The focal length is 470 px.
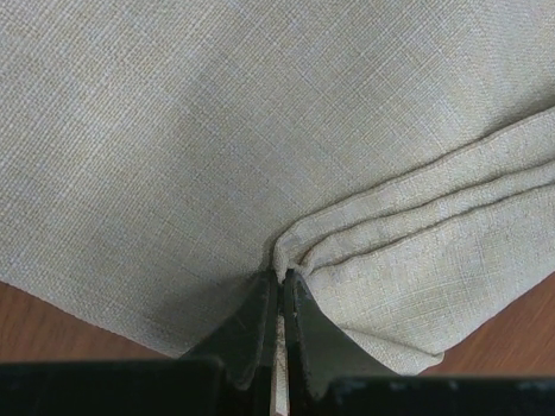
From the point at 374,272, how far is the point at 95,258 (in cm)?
8.7

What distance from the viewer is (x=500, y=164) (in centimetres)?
15.0

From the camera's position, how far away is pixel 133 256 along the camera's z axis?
138 mm

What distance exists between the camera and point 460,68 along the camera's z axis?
0.138 meters

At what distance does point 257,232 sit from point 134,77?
56 mm

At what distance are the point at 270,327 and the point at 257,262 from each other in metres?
0.048

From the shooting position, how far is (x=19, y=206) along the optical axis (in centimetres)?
12.4

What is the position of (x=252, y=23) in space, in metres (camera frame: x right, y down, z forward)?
(-0.006, -0.047, 0.122)

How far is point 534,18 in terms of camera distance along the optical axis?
5.44 inches

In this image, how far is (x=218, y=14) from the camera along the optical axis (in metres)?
0.119

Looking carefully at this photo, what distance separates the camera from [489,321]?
0.189m

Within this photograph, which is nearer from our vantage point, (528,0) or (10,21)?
(10,21)

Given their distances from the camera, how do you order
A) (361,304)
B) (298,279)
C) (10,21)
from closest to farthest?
1. (10,21)
2. (298,279)
3. (361,304)

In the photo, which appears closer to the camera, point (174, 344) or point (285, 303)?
point (285, 303)

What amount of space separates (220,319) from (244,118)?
6.5cm

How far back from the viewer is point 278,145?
0.445ft

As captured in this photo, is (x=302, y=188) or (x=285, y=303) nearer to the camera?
(x=285, y=303)

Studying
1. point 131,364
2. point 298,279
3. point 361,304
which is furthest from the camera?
point 361,304

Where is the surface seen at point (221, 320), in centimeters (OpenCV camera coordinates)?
(-1.8, 3.7, 15.2)

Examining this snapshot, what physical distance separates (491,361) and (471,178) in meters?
0.096

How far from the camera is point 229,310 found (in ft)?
0.498

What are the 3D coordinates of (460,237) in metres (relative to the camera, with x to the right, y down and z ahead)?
(0.061, 0.010, 0.154)

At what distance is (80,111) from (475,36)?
0.365 feet
